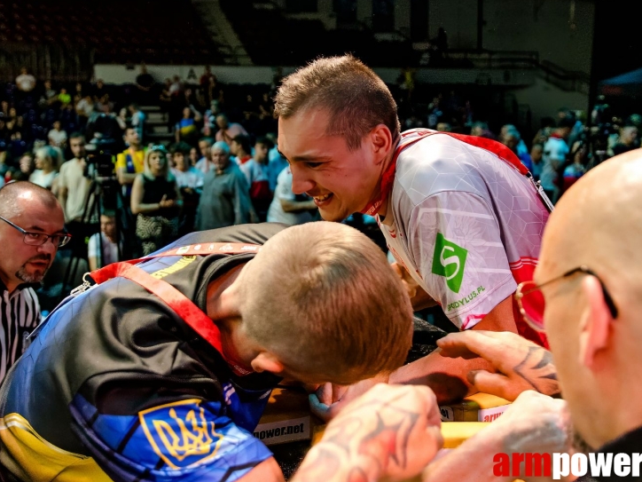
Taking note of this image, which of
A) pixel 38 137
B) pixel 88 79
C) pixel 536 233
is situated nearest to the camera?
pixel 536 233

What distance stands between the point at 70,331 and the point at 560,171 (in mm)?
7929

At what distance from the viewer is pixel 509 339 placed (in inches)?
56.9

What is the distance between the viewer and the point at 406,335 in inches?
41.4

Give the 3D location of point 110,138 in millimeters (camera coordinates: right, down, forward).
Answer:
(-1511, -738, 5013)

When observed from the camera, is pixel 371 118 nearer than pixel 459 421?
No

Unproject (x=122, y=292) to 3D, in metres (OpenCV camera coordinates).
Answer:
(-0.33, 0.09, 1.16)

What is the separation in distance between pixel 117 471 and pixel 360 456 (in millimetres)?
382

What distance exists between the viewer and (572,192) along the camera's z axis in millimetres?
821

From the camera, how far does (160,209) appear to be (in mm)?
5878

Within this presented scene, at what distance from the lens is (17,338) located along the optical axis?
2500 mm

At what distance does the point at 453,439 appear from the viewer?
1168 mm

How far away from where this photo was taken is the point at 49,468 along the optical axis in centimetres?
115

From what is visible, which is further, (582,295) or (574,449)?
(574,449)

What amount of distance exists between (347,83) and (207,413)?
1.00 m

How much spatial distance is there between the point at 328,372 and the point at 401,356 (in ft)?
0.38

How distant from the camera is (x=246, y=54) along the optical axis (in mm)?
14823

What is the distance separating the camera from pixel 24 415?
1145mm

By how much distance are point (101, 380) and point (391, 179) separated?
0.94 metres

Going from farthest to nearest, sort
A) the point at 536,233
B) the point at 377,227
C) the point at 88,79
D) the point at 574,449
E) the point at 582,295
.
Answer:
the point at 88,79
the point at 377,227
the point at 536,233
the point at 574,449
the point at 582,295

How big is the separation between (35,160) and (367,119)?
641cm

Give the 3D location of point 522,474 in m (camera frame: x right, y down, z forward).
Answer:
(0.30, 0.35, 1.06)
